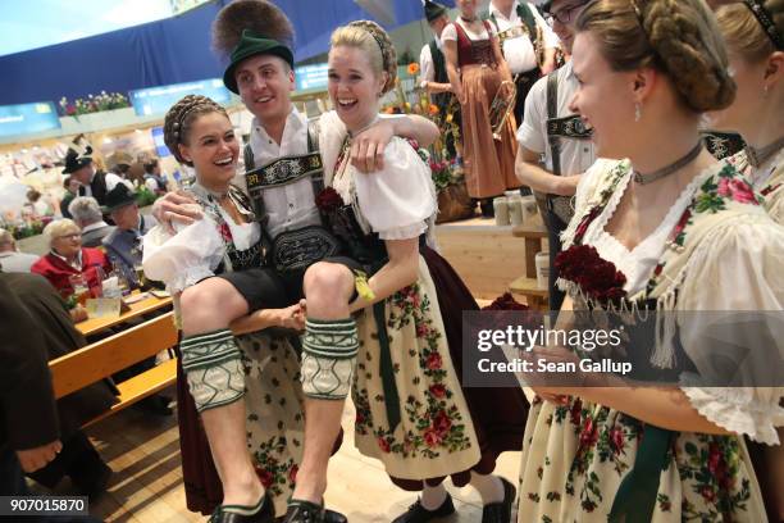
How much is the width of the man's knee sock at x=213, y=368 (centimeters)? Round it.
13 centimeters
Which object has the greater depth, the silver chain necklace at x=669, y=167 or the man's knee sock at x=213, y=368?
the man's knee sock
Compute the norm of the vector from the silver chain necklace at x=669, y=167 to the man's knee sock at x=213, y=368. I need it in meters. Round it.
1.04 meters
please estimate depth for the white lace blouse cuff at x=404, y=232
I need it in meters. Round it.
1.76 meters
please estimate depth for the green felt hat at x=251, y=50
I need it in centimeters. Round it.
182 centimeters
